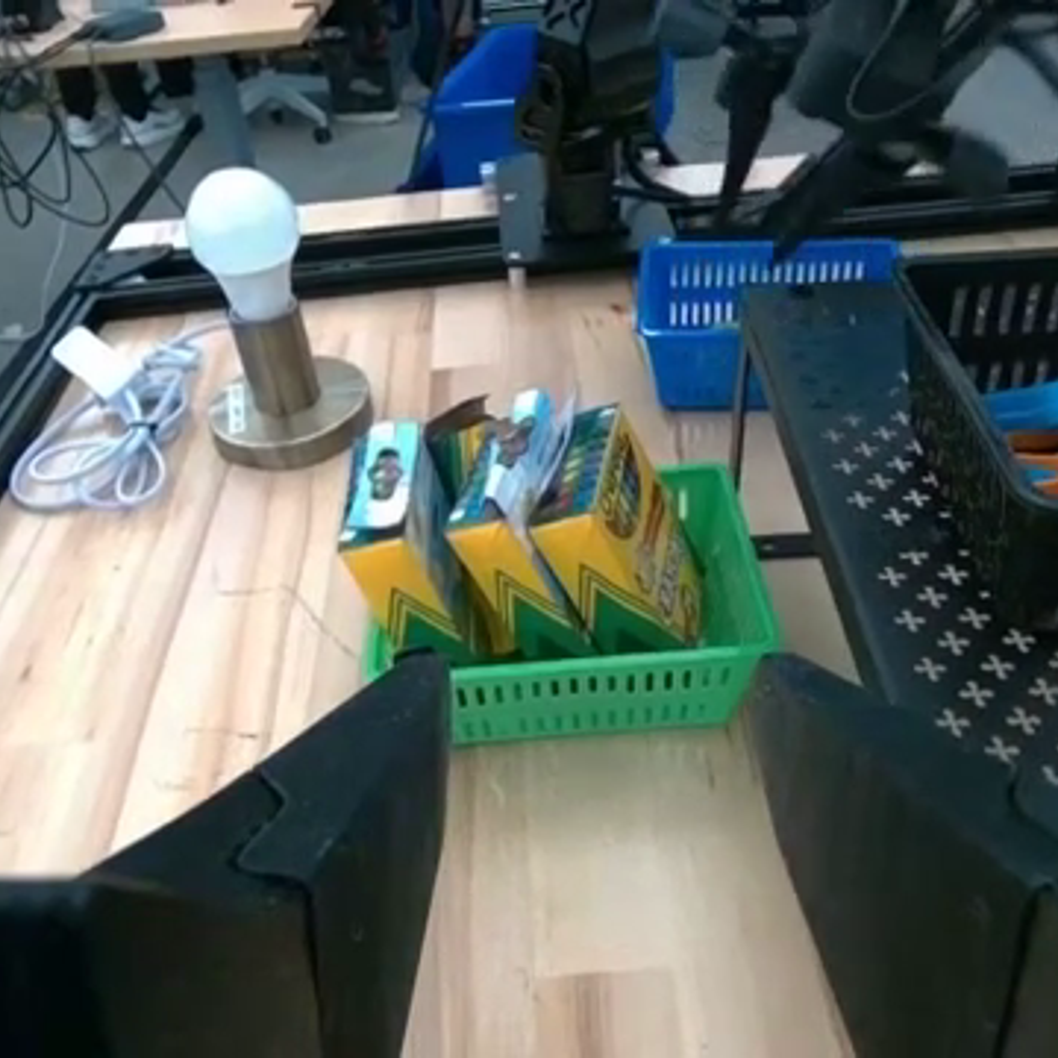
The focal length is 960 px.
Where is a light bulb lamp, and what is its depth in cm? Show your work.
Location: (289, 412)
Opposite edges: (260, 173), (296, 465)
Span in pixels = √((296 - 260)² + (465 - 173)²) = 294 px
Actual span ≈ 15.6 cm
Depth = focal length × actual span / span in pixels = 960 × 15.6 / 294 = 50.9 cm
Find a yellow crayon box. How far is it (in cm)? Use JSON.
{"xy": [609, 527], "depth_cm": 35.0}
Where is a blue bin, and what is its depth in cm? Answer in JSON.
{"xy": [695, 274], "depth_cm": 57.3}
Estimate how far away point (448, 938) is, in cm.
32.9
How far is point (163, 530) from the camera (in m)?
0.514
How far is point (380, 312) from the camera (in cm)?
67.6
